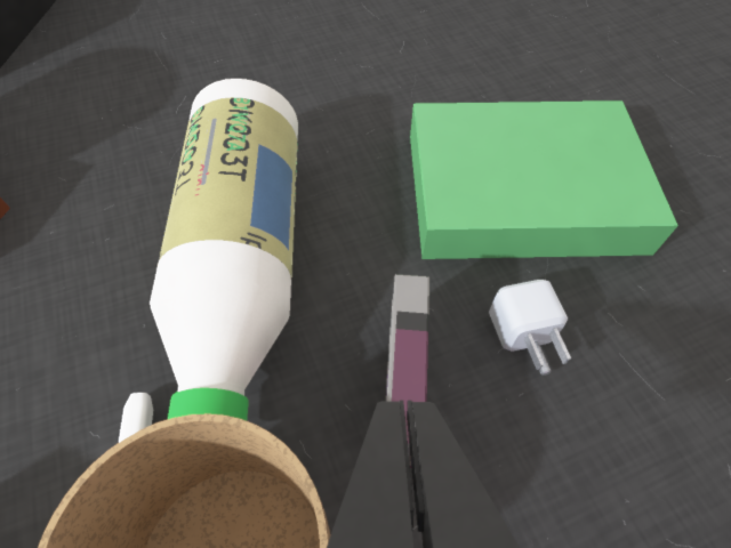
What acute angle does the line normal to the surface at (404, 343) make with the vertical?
0 deg
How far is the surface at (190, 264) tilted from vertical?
77 deg
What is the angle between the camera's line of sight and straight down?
32 deg
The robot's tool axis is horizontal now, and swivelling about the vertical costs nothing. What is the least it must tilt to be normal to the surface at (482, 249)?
0 deg
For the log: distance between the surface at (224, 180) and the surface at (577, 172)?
18.5 cm
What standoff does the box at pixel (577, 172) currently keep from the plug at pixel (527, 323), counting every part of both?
2.8 cm
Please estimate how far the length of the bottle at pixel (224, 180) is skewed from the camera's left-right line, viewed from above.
88 deg
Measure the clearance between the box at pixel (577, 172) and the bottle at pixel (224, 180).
6.7 cm
